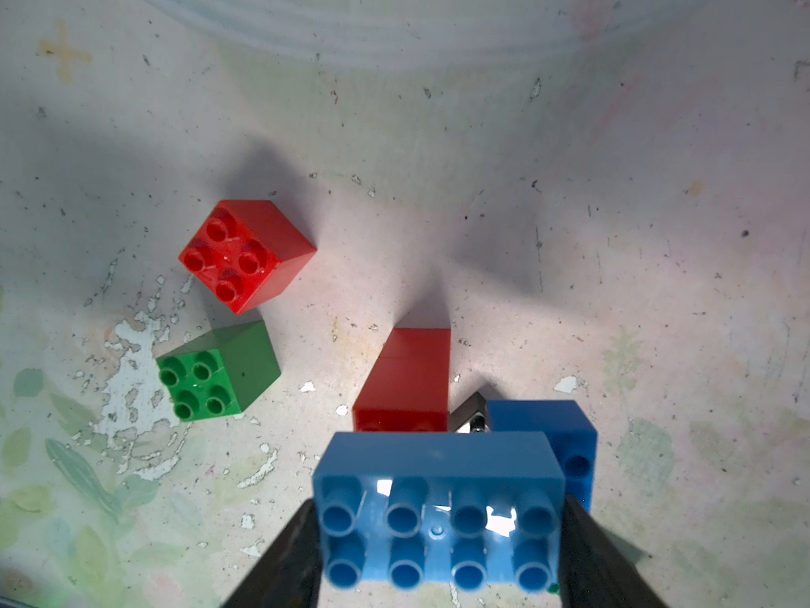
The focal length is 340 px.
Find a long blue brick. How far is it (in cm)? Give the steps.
Location: (441, 507)
Endpoints: (318, 512), (561, 512)
Apparent size = 561 - 318 = 243 px
Physical size: about 5.4 cm
Depth = focal length * physical size / apparent size = 340 * 5.4 / 243 = 7.6 cm
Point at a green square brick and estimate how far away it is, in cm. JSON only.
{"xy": [218, 372], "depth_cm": 15.6}
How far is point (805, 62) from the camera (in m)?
0.148
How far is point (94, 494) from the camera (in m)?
0.233
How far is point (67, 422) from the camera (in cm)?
21.9
